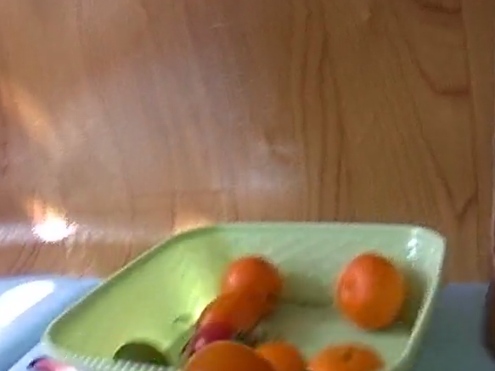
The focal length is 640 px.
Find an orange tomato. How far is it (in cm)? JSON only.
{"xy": [368, 292], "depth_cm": 33.7}
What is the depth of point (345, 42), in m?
0.395
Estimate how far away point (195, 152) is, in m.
0.473
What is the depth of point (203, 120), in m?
0.457
